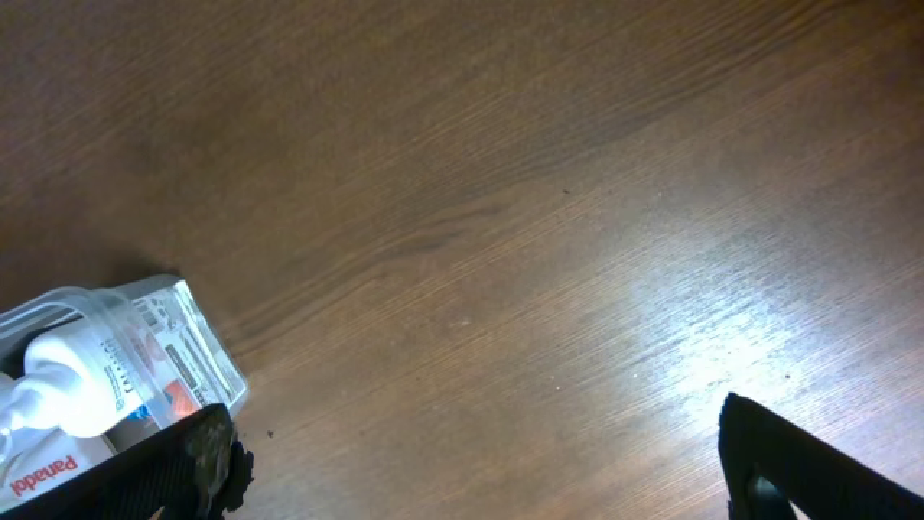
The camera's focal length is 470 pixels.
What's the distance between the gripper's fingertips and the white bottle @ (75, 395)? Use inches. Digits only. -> 9.9
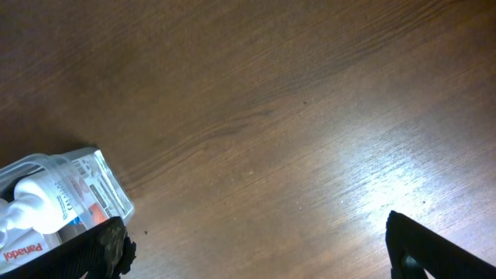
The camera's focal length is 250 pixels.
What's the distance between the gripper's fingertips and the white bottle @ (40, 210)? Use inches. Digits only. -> 9.9
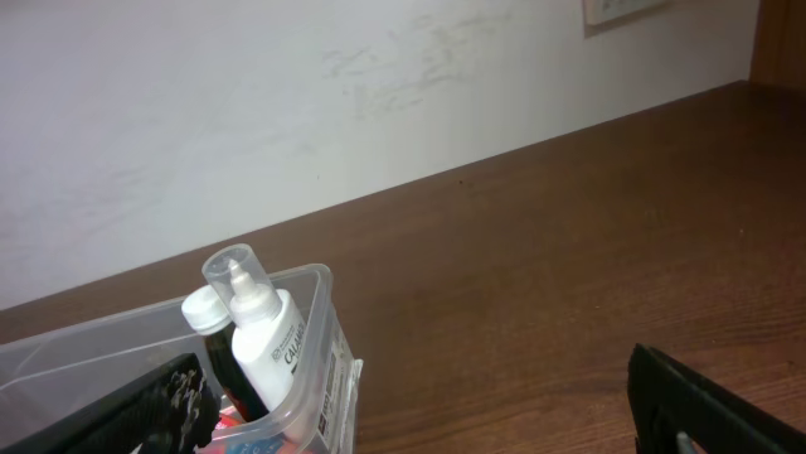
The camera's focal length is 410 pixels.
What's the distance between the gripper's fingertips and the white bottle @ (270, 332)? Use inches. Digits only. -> 6.7
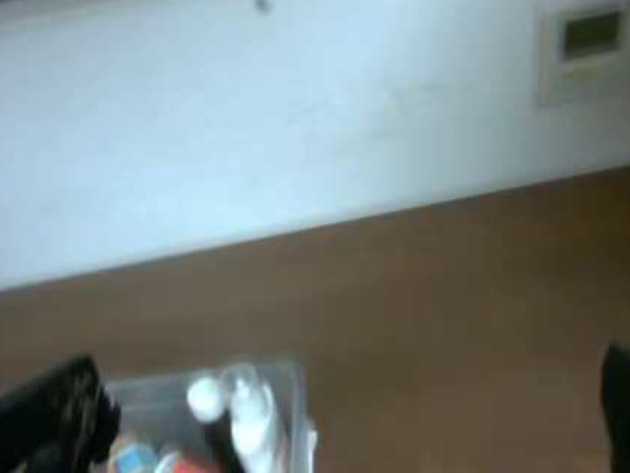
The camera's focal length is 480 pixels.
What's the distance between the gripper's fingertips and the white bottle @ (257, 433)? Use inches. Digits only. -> 12.7
